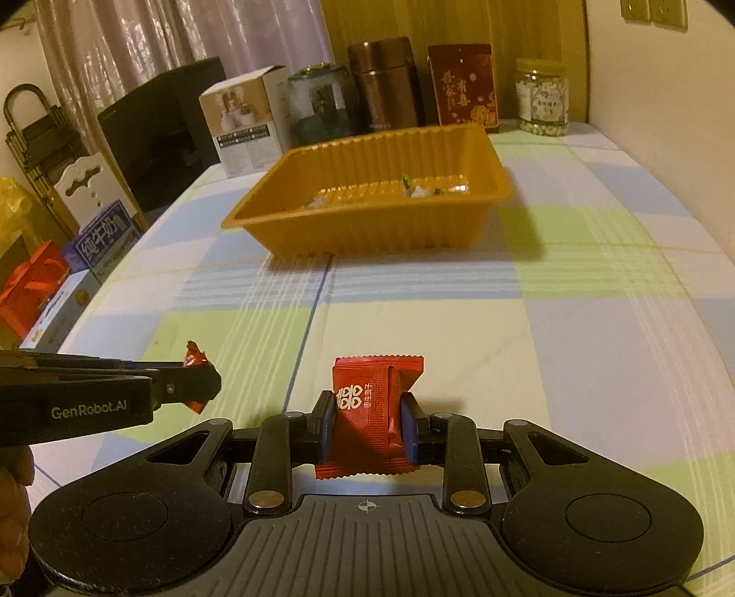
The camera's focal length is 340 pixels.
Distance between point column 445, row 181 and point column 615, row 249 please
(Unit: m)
Around 0.228 meters, point to point.
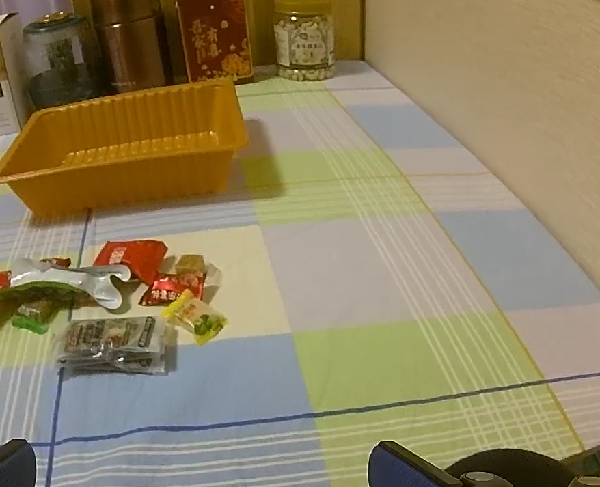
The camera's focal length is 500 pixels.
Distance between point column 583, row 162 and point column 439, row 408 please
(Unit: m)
Around 0.284 meters, point to point.
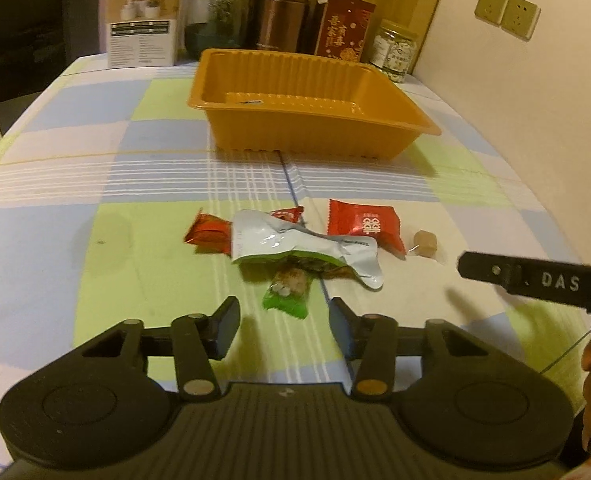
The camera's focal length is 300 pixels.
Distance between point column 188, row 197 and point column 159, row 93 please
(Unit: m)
Around 0.229 meters, point to point.
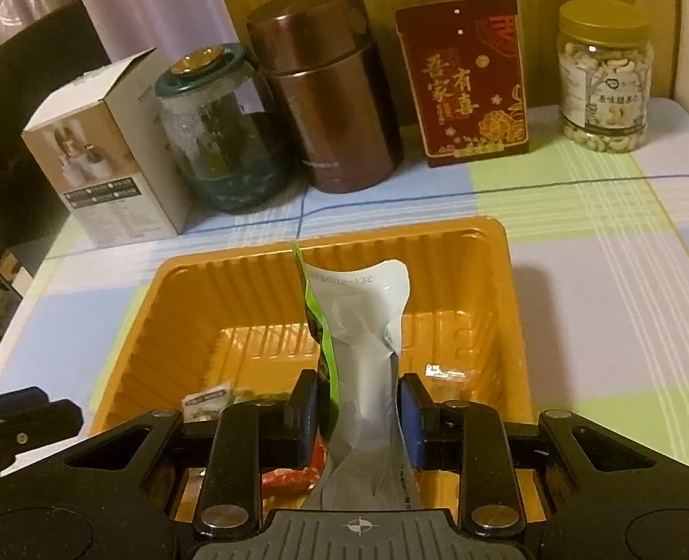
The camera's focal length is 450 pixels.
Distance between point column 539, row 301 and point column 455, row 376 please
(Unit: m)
Around 0.087 meters, point to point.
